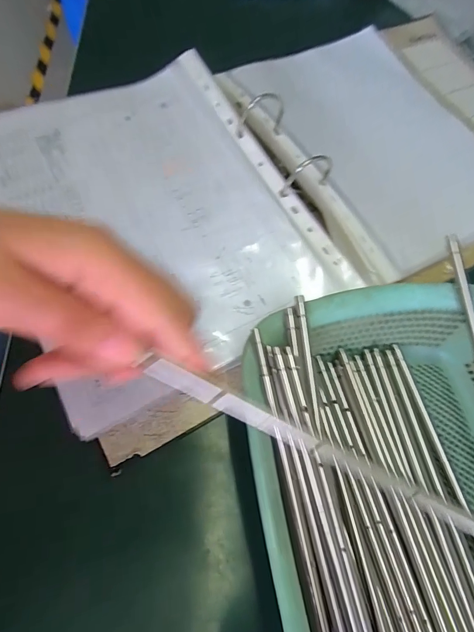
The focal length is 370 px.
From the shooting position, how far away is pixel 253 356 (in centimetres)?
22.6

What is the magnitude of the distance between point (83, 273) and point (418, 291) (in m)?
0.223

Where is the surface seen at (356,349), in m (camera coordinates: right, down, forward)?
(0.098, 0.027, 0.304)

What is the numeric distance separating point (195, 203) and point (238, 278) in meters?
0.080

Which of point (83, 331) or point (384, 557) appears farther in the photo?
point (384, 557)

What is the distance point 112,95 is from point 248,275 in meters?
0.230

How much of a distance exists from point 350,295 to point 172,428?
0.160m

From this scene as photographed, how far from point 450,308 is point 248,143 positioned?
0.229 m

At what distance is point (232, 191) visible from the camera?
33.1 centimetres

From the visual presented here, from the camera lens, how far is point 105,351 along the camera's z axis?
15.1 centimetres

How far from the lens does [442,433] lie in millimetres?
295

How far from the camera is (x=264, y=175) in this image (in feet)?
1.124

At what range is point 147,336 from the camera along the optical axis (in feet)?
0.511

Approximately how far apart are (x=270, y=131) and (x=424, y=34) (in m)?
0.328

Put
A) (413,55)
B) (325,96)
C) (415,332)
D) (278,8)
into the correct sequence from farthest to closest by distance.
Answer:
1. (278,8)
2. (413,55)
3. (325,96)
4. (415,332)

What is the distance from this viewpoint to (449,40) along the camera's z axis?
507mm

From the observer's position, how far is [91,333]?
0.478 ft

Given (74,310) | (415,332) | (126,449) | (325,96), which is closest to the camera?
(74,310)

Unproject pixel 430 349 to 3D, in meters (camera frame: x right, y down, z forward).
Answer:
(0.165, 0.028, 0.314)

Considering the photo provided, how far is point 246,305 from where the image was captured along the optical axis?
0.970 ft

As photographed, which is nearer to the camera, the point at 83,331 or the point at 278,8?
the point at 83,331

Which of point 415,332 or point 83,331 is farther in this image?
point 415,332

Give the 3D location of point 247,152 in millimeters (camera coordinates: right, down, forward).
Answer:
(10, -153, 350)
